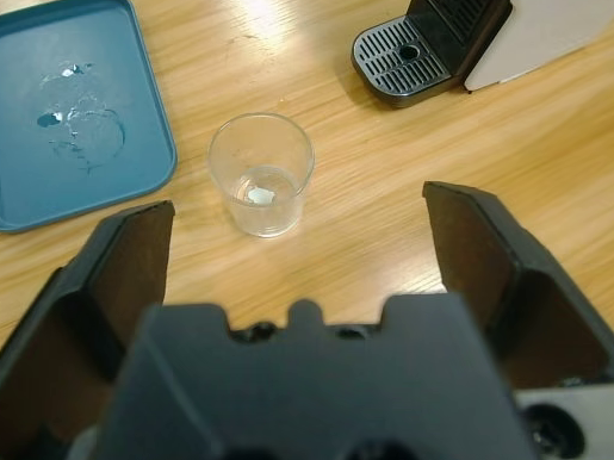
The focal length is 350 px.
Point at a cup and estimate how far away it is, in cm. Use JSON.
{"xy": [260, 174], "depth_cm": 31.8}
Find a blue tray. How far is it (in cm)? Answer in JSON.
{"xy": [60, 118], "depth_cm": 32.9}
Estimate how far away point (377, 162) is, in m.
0.33
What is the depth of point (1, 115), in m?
0.33
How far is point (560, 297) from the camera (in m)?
0.07
